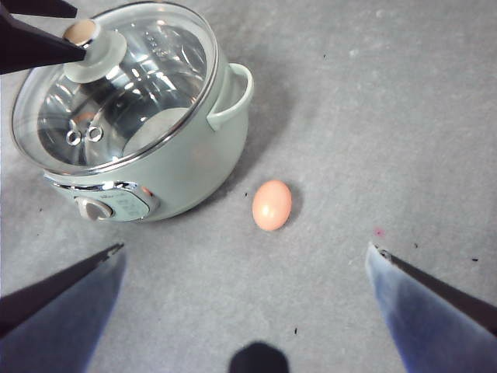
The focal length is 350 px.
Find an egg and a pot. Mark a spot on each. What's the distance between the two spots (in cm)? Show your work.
Egg: at (271, 204), depth ≈ 37.5 cm
Pot: at (182, 168), depth ≈ 35.4 cm
Difference across the image ≈ 9.9 cm
Depth difference = 37.5 - 35.4 = 2.1 cm
Straight-line distance = √(difference across the image² + depth difference²) = √(9.9² + 2.1²) = 10.1 cm
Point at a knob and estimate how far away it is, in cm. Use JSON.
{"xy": [93, 48], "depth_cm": 33.2}
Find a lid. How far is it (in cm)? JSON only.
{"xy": [116, 85], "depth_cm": 45.3}
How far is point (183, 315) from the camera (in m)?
0.377
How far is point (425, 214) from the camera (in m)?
0.364
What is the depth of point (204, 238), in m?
0.413
